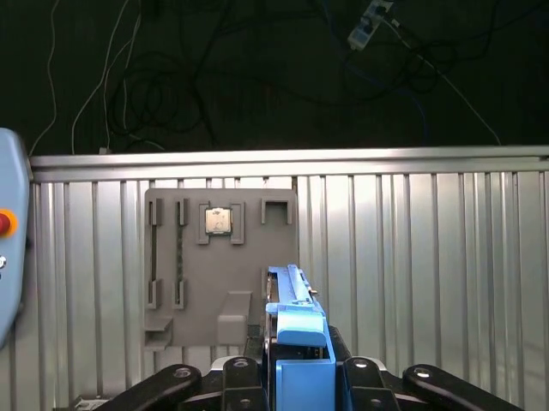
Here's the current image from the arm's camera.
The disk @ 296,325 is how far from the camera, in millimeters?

126 millimeters.

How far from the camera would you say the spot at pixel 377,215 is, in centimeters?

48.3 centimeters.

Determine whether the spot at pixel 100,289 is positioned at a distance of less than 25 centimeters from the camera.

Nope.

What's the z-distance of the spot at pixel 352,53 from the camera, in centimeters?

133.7 centimeters.

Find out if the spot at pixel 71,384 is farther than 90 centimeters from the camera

Nope.

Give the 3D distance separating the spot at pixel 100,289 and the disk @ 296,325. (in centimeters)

43.3 centimeters.

